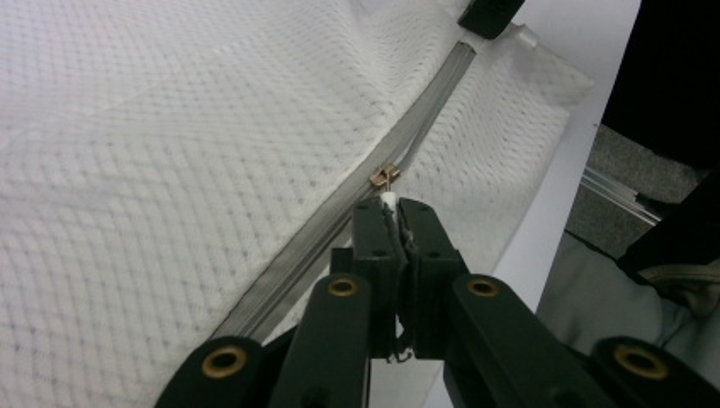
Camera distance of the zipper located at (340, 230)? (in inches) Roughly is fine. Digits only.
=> 6
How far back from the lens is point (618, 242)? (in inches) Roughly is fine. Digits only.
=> 43
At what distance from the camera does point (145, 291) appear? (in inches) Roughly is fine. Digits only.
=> 5
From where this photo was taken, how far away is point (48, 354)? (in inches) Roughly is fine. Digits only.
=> 5
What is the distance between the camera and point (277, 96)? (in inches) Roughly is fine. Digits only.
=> 8
